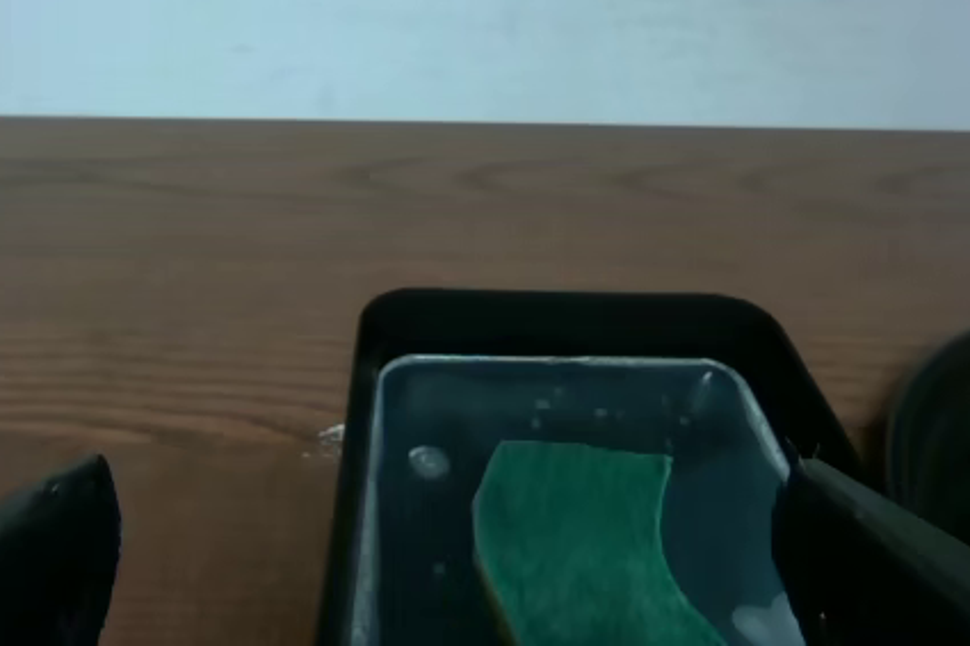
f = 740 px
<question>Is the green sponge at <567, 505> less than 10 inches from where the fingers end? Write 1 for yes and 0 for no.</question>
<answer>1</answer>
